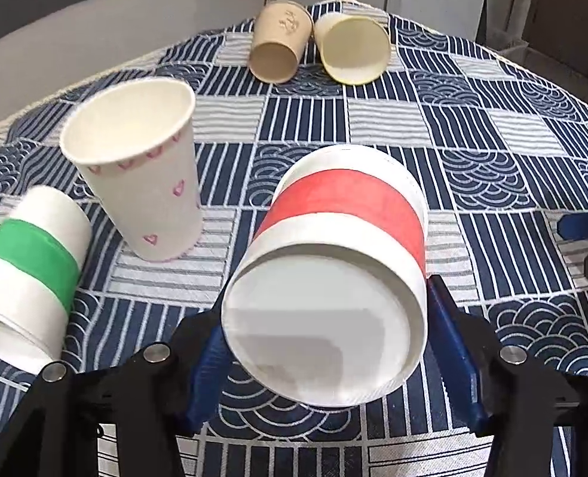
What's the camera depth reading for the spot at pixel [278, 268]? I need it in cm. ~8.5cm
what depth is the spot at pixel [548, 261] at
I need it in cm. ~21.1cm
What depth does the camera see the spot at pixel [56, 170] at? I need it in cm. ~27.4cm
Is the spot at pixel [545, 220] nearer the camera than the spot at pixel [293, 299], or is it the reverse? the spot at pixel [293, 299]
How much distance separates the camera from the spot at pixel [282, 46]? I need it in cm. ~32.0cm
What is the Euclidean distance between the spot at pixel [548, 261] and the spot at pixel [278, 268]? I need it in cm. ~21.8cm
